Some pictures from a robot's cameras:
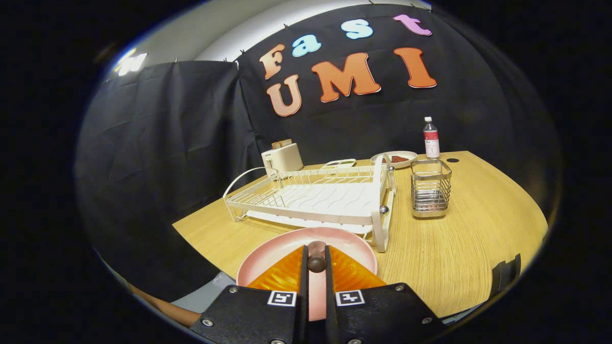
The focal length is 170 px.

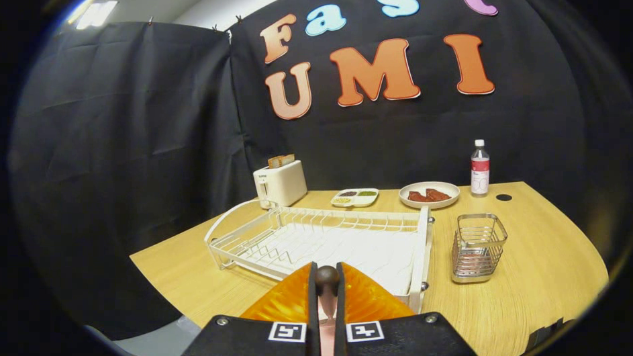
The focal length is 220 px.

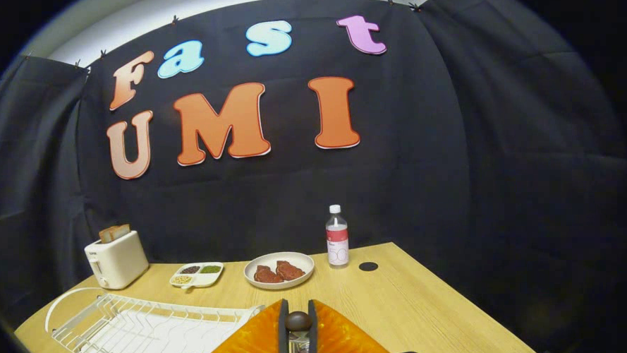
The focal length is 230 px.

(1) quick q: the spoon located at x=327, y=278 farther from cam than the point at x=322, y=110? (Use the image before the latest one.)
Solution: no
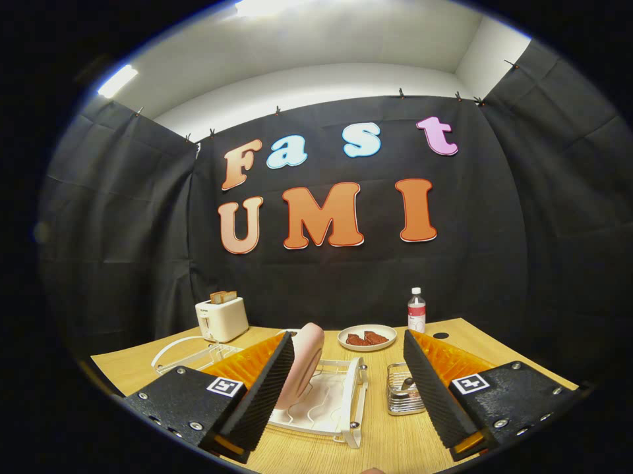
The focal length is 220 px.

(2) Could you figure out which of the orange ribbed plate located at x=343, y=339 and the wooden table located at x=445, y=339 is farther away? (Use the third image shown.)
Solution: the wooden table
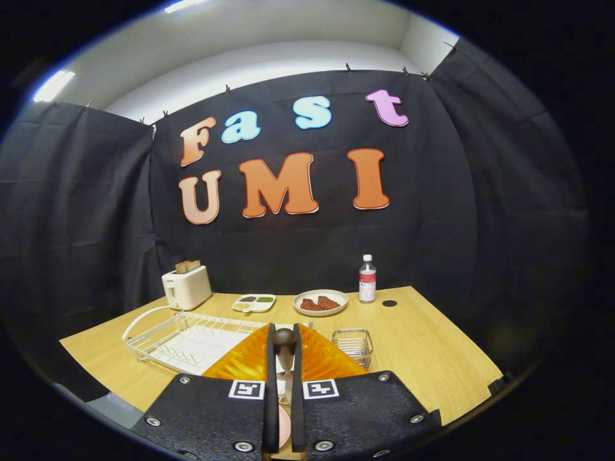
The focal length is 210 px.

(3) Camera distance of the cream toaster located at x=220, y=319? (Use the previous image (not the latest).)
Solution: 63.4 cm
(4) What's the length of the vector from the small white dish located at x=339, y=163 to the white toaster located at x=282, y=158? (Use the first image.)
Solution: 26.7 cm
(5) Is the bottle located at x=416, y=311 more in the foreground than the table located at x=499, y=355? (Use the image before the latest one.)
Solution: no
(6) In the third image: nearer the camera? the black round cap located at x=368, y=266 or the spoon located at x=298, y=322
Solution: the spoon
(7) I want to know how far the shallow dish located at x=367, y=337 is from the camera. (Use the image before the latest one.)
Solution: 62.6 cm
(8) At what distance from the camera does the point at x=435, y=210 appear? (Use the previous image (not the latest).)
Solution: 79.9 cm
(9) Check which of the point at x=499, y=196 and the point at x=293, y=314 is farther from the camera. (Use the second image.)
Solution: the point at x=499, y=196
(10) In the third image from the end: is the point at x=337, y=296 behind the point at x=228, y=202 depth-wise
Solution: no
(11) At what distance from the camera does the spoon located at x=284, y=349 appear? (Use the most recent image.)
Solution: 10.6 cm
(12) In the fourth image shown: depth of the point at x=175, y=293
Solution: 94.7 cm
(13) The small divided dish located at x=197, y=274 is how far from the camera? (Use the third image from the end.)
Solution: 55.7 cm
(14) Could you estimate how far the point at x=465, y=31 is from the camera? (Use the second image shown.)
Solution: 52.2 cm
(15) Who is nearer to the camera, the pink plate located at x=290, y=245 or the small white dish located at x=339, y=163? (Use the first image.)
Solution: the pink plate
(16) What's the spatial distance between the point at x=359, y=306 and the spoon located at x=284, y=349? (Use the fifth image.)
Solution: 63.8 cm
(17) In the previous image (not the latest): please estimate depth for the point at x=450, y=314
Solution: 71.9 cm
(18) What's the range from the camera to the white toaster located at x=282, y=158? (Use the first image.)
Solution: 76.2 cm
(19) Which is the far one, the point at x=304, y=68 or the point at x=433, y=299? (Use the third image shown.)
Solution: the point at x=304, y=68
